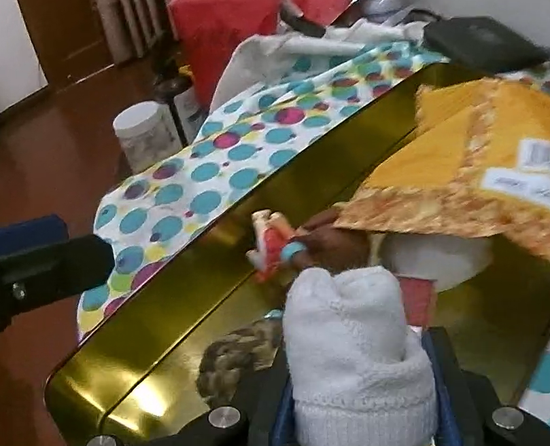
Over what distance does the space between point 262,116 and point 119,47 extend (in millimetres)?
2485

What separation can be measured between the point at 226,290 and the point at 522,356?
16.1 centimetres

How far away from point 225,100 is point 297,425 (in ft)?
1.43

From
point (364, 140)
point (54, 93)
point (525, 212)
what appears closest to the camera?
point (525, 212)

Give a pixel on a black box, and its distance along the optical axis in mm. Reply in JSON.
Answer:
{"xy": [483, 39], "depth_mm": 379}

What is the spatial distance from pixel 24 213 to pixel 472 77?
1797 millimetres

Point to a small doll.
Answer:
[279, 246]

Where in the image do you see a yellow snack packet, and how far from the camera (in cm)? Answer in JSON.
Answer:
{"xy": [489, 172], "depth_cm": 16.9}

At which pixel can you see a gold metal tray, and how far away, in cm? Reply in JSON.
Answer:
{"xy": [143, 362], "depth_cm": 20.3}

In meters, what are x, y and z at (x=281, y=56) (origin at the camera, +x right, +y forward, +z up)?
(0.001, 0.451, 0.188)

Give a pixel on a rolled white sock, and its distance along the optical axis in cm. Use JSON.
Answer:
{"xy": [360, 355], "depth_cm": 7.9}

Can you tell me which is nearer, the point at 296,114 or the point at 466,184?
the point at 466,184

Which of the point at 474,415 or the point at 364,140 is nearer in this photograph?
the point at 474,415

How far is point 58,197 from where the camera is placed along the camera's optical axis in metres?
1.58

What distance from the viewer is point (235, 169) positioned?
0.33m

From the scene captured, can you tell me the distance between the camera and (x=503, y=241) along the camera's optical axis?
0.22m

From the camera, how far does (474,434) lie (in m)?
0.07

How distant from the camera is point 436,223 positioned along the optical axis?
0.17m

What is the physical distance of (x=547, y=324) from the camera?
0.584 feet

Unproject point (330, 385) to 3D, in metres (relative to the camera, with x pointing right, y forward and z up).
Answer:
(0.010, 0.080, -0.033)

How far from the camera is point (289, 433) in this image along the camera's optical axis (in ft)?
0.27

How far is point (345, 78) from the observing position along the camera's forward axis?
39.9cm
